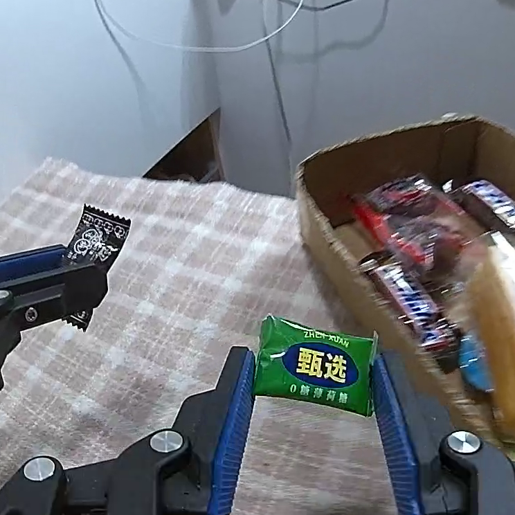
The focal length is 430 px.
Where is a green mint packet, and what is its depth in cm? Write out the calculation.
Location: (315, 374)
Edge pixels: (310, 402), (324, 331)
Size in pixels = sqrt((324 - 310)^2 + (402 - 331)^2) = 72 px
Physical size ≈ 2.1 cm
Depth = focal length * physical size / size in pixels = 430 * 2.1 / 72 = 12.5 cm
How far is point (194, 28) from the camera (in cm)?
62.7
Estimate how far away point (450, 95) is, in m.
0.598
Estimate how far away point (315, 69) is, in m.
0.653
